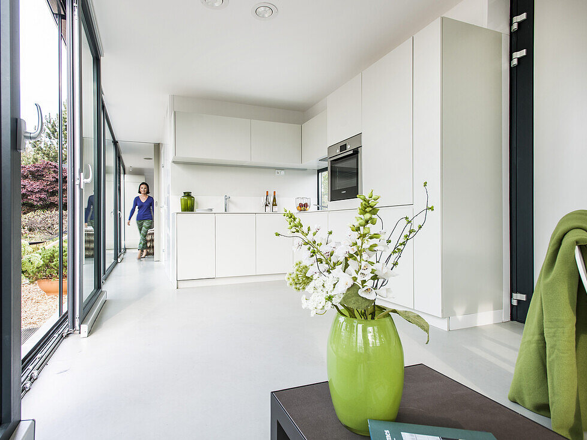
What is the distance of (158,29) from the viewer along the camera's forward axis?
2.89m

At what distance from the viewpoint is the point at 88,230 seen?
2.80 m

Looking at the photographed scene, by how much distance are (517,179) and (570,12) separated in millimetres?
1102

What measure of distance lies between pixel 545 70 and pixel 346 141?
167cm

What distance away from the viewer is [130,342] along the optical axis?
2143 mm

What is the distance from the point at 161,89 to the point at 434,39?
10.5 ft

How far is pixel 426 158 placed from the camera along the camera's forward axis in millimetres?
2520

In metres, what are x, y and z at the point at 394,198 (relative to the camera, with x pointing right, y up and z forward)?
(0.82, 0.18, 2.84)

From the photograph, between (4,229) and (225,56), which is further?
(225,56)

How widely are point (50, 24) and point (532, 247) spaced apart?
353 cm

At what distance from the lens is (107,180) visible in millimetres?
4896

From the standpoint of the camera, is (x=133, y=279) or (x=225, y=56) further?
(x=133, y=279)

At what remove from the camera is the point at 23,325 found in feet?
6.31

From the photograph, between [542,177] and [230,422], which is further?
[542,177]

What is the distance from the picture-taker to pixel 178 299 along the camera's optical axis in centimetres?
339

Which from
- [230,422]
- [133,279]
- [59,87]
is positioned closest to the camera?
[230,422]

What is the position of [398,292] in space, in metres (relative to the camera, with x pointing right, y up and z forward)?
(0.86, -0.59, 2.85)

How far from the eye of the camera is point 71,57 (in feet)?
7.60

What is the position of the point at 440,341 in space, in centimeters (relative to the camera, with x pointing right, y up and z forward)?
(92, -77, 219)

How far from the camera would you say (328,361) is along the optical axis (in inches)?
28.8

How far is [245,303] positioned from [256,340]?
1.03m

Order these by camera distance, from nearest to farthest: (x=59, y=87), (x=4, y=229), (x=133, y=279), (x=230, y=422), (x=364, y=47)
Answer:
(x=4, y=229) < (x=230, y=422) < (x=59, y=87) < (x=364, y=47) < (x=133, y=279)

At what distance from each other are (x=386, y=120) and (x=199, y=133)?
234 centimetres
